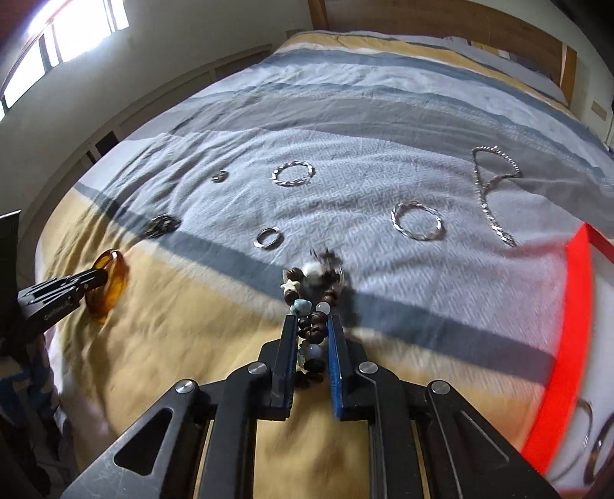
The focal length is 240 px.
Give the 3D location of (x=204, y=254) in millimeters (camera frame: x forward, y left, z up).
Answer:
(176, 86, 6)

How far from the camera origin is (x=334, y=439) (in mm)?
93

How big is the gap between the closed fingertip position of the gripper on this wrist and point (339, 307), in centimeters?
1.9

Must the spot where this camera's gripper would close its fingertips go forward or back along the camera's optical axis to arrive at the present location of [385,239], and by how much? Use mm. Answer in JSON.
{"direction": "forward", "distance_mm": 29}

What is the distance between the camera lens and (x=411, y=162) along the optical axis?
0.671 ft

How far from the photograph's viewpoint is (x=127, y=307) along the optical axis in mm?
158

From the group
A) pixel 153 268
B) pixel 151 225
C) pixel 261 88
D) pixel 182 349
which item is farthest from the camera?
pixel 261 88

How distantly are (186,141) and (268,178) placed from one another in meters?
0.239

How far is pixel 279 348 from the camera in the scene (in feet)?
0.297

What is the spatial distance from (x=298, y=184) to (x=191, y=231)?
0.349 feet

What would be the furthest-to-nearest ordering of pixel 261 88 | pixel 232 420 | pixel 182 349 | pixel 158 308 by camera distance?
pixel 261 88, pixel 158 308, pixel 182 349, pixel 232 420

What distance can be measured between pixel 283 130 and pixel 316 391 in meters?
0.293

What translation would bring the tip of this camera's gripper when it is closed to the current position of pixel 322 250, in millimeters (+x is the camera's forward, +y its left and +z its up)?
(31, -6, 44)

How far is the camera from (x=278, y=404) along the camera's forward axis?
0.212ft

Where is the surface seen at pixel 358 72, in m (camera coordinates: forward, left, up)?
(0.464, -0.122, 0.493)

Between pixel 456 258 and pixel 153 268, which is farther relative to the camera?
pixel 153 268

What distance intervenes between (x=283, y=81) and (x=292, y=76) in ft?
0.201

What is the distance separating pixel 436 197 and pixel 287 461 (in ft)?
0.698

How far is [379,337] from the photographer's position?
0.121 m

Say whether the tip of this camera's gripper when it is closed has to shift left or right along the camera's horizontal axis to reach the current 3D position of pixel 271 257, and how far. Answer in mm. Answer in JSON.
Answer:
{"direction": "left", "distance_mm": 29}

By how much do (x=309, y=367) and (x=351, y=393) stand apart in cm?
4.2

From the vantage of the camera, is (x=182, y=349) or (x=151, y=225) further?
(x=151, y=225)

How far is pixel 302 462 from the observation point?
0.283 ft

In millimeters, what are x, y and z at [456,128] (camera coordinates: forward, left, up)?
(245, -201, 186)

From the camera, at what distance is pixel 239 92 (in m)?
0.475

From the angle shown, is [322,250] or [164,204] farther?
[164,204]

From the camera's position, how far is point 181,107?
0.529 metres
